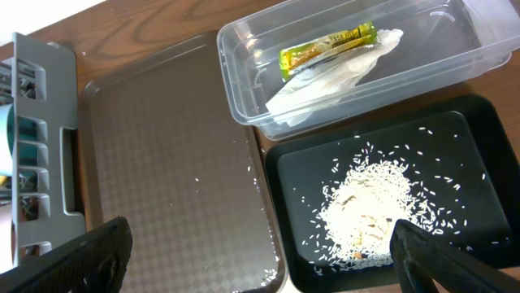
tcp to the black tray near (475, 154) along the approach axis, how far
(A) 21.7 centimetres
(B) 59.2 centimetres
(C) 35.9 centimetres
Answer: A
how far left-right is the black tray near (475, 154) relative to the hand
(A) 26.6 centimetres left
(B) 26.6 centimetres right
Answer: B
